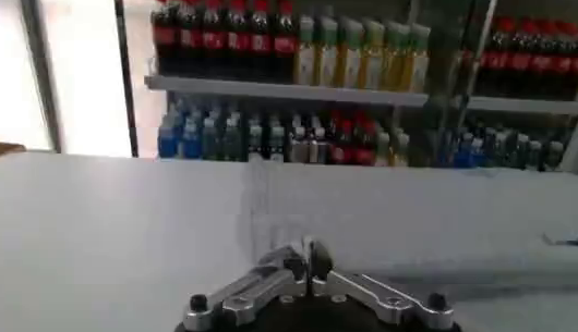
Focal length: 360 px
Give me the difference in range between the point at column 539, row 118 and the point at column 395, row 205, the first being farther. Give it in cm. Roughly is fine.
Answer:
About 106 centimetres
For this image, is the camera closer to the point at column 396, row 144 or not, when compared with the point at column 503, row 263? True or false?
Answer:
False
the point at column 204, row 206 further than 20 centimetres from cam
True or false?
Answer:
True
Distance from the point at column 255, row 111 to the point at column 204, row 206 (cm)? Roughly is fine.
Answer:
About 106 centimetres
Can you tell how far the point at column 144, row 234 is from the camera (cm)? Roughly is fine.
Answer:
About 28 centimetres
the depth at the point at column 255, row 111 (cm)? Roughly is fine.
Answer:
About 136 centimetres
